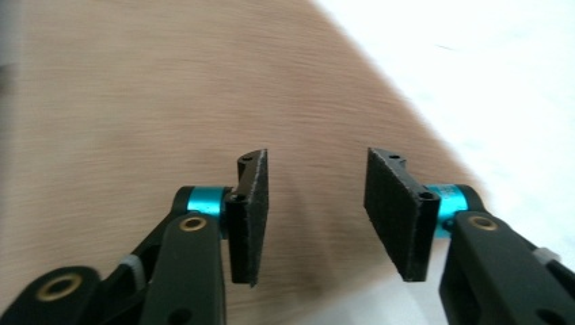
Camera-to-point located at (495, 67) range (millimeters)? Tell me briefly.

Looks like 179 mm.

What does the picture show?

Two black gripper jaws with shiny blue bands are held apart over a blurry brown surface, with a bright white area at the right.

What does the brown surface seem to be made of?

It looks like wood or a wood-grain laminate.

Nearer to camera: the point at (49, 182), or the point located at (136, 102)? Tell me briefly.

Looks like the point at (49, 182).

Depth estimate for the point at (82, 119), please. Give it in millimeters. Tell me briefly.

Looks like 184 mm.

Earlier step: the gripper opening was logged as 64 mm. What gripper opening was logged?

64 mm

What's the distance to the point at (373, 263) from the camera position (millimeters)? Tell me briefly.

Roughly 127 mm from the viewpoint.

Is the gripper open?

Yes, it's open.

